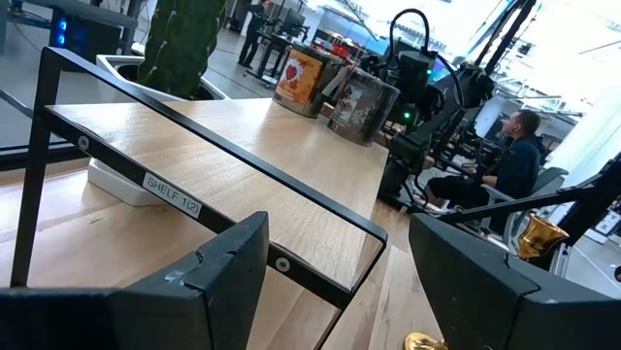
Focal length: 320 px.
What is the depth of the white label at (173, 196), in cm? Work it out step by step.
Physical span ≈ 3.6 cm
Endpoints: (143, 178), (199, 211)
Span in pixels = √((199 - 143)² + (211 - 178)²) = 65 px
Depth = focal length × physical span / span in pixels = 320 × 3.6 / 65 = 17.7 cm
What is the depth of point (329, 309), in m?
0.35
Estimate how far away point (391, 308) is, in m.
0.40
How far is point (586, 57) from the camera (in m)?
2.78
